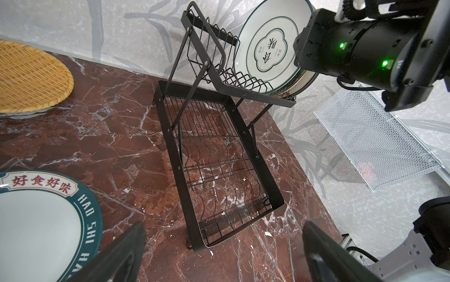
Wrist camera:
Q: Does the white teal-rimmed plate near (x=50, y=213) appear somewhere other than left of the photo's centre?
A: No.
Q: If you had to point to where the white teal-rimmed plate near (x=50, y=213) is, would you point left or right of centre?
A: Left.
